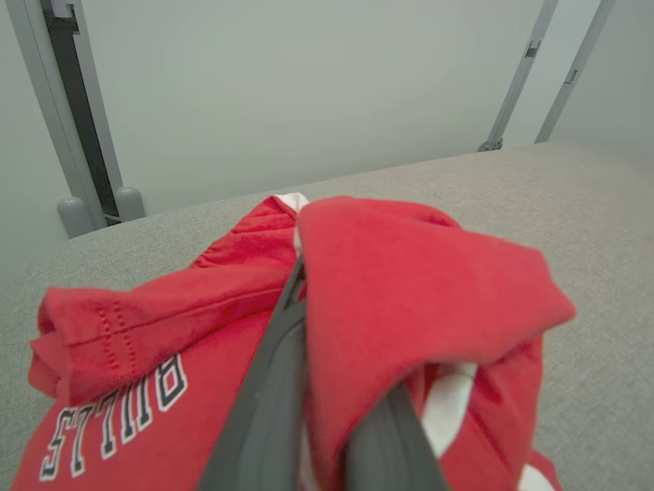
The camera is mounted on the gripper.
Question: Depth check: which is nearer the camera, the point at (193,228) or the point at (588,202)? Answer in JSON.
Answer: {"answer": "point at (193,228)"}

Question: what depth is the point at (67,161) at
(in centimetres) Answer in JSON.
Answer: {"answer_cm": 47.6}

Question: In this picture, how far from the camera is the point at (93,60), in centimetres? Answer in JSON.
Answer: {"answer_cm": 42.4}

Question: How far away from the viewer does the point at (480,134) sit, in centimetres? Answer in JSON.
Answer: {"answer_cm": 100.9}

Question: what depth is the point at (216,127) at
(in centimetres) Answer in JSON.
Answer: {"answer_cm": 57.0}

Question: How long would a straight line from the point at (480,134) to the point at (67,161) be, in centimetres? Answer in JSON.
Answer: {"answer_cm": 102.6}

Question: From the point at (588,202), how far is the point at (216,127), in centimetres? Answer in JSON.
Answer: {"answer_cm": 55.8}

